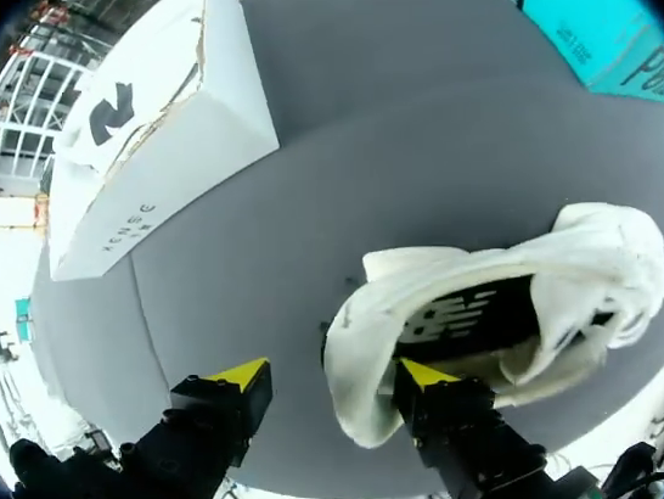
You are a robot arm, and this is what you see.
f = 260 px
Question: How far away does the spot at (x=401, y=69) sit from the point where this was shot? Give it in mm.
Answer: ~173 millimeters

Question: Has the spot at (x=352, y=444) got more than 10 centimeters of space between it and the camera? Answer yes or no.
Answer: yes

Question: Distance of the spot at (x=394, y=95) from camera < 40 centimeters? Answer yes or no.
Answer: yes

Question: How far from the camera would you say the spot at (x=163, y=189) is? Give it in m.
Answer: ~0.182 meters

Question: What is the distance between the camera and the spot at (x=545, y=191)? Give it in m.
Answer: ~0.145 meters

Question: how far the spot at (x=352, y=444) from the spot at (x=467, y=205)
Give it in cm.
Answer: ~23.1 centimeters

